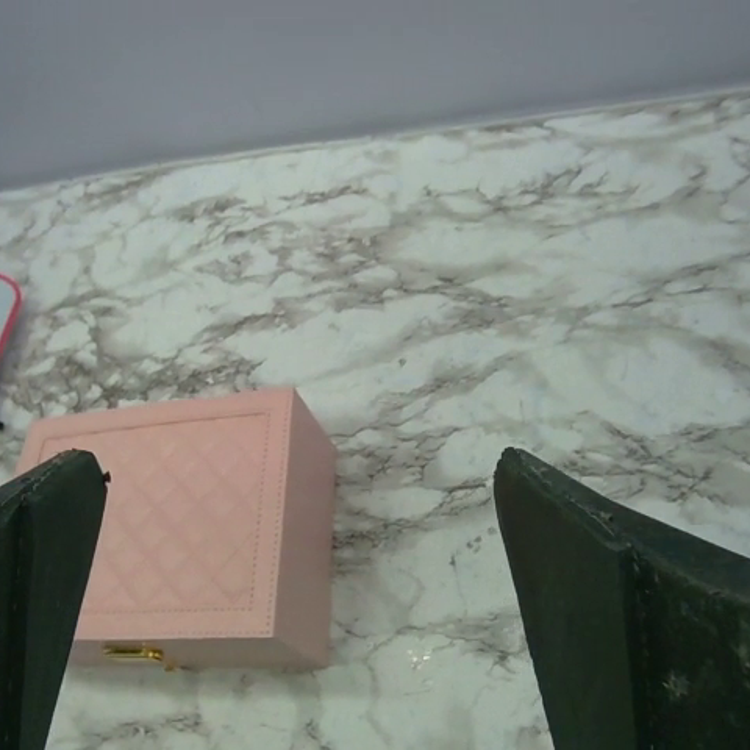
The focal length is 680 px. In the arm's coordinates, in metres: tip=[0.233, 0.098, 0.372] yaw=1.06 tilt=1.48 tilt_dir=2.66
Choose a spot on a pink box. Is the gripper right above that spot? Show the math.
Pink box: at (207, 592)
Going straight down, the gripper lands at: (489, 712)
Error right in the picture ~ -0.152 m
Error up in the picture ~ 0.060 m
Picture right, in the arm's axes = (cos(yaw), sin(yaw)) = (cos(1.06), sin(1.06)) = (0.489, 0.872)
Picture up, in the arm's axes = (-sin(yaw), cos(yaw)) = (-0.872, 0.489)
Move = error right * picture right + error up * picture up = -0.152 * (0.489, 0.872) + 0.060 * (-0.872, 0.489) = (-0.127, -0.103) m
Goal = tip + move = (0.233, 0.098) + (-0.127, -0.103) = (0.106, -0.005) m
Distance to move = sqrt((-0.127)**2 + (-0.103)**2) = 0.164 m
Lined up (within 0.02 m)? 0.164 >= 0.02, so no
